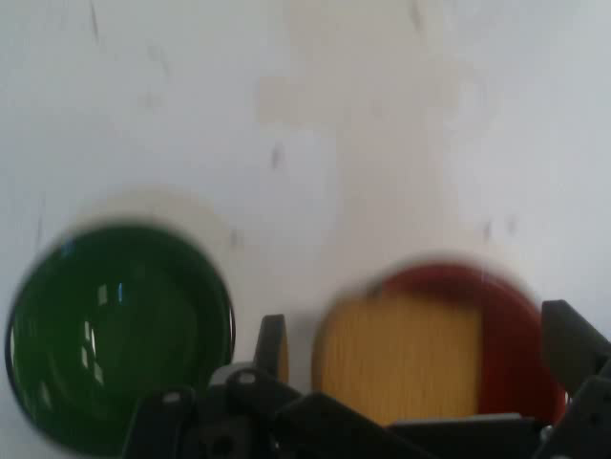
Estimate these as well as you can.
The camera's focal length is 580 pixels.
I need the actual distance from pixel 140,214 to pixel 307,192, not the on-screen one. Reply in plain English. 13.1 cm or so.
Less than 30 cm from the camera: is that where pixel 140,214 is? No.
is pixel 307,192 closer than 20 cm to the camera No.
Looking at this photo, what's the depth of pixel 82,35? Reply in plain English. 47.8 cm, roughly.
